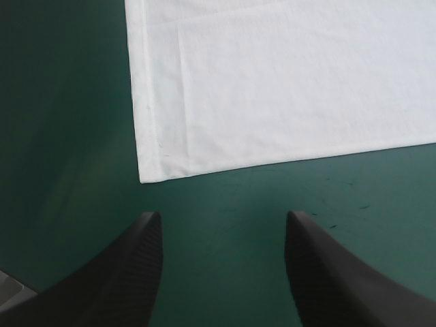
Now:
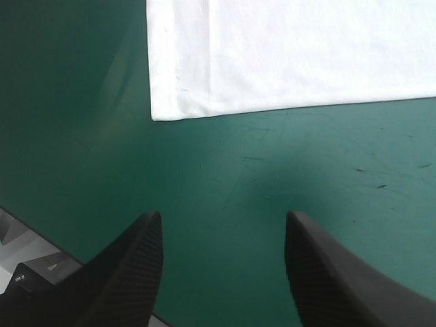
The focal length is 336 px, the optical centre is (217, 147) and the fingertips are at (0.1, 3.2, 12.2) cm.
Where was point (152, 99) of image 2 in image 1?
[140, 165]
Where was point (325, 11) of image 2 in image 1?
[275, 88]
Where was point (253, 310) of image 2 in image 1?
out of view
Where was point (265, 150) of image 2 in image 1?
[237, 203]
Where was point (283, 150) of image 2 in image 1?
[252, 202]
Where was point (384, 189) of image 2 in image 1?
[335, 228]
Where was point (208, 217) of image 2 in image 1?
[193, 265]
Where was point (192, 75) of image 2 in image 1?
[172, 143]
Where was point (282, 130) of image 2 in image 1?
[249, 185]
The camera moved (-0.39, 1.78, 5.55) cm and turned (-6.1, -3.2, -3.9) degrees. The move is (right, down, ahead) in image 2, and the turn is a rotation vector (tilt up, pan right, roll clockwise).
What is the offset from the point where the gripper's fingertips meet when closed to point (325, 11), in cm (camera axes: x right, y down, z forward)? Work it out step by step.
In image 1: (275, 88)
Lens distortion: small
Without the rotation = (275, 88) rotated by (6.1, 3.2, 3.9) degrees = (301, 54)
Parallax in y = 54 - 11 = 43 px
Pixels from centre = 54 - 147 = -93 px
Depth = (focal length * move down - pixels from centre * move ahead) / parallax = (336 * 1.78 - (-93) * 5.55) / 43 = (598.08 - (-516.15)) / 43 = 1114.23 / 43 = 25.9 cm
Right of the camera = (x - centre x) * depth / focal length = (325 - 217) * 25.9 / 336 = 8.3 cm
Down from the camera = (y - centre y) * depth / focal length = (11 - 147) * 25.9 / 336 = -10.5 cm
From the fingertips = (right, down, depth) - fingertips = (8.3, -10.5, 25.9) - (0.1, 3.2, 12.2) = (8.2, -13.7, 13.7) cm
Between the fingers? no
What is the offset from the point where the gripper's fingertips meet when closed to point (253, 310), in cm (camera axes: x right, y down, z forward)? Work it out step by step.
In image 1: out of view, so can't triangulate
Depth by eye ≈ 26.6 cm
Right of the camera = (x - centre x) * depth / focal length = (253 - 217) * 26.6 / 336 = 2.9 cm
Down from the camera = (y - centre y) * depth / focal length = (310 - 147) * 26.6 / 336 = 12.9 cm
From the fingertips = (right, down, depth) - fingertips = (2.9, 12.9, 26.6) - (0.1, 3.2, 12.2) = (2.8, 9.7, 14.4) cm
Between the fingers? no
